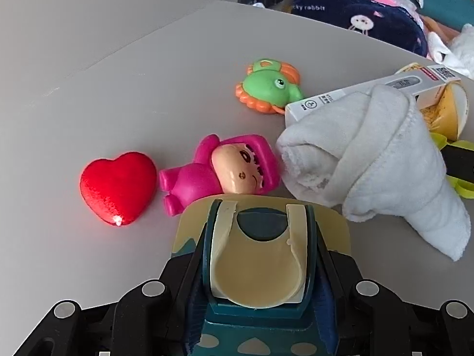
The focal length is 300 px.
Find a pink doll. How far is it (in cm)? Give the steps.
Position in the image: (240, 164)
Opposite edges: (159, 182), (274, 155)
Size in pixels = √((274 − 159)² + (182 − 155)²) = 118 px
Real size ≈ 6.1 cm
Distance = focal length × real size ÷ size in pixels = 300 × 6.1 ÷ 118 = 15.5 cm
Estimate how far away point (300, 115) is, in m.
0.195
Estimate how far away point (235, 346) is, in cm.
10.1
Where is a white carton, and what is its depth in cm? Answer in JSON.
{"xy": [423, 83], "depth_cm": 21.1}
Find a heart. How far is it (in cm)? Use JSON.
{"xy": [119, 187], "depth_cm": 14.9}
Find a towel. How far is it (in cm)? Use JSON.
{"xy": [364, 153], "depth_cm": 13.0}
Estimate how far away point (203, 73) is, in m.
0.272
